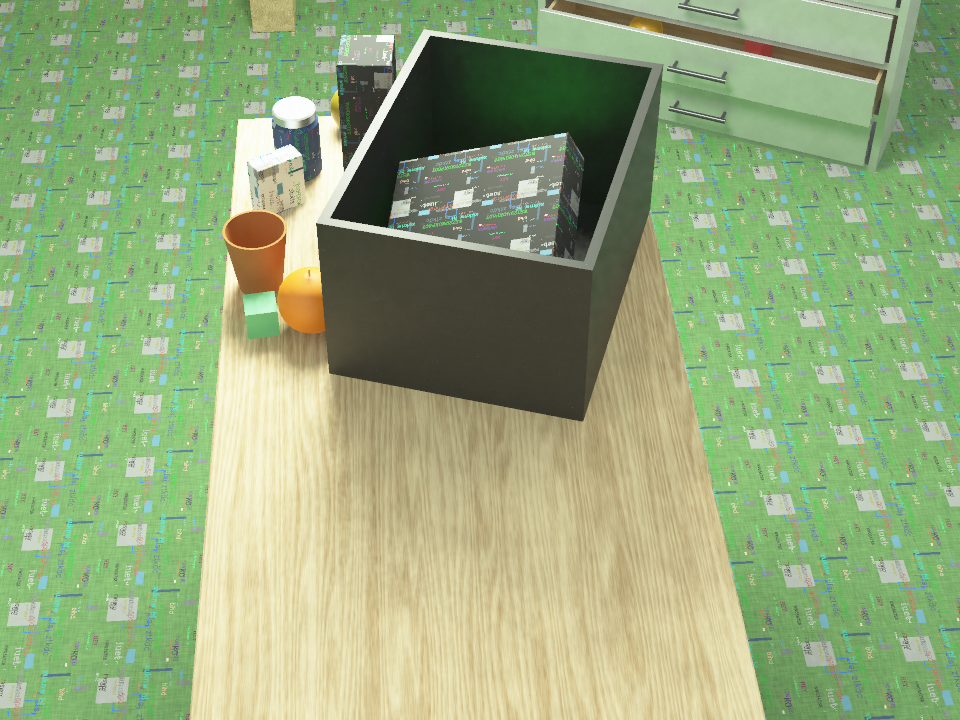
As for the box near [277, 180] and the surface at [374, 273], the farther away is the box near [277, 180].
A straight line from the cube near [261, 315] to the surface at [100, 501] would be 3 ft long.
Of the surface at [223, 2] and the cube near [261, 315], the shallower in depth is the cube near [261, 315].
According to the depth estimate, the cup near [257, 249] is 6 ft from the camera.
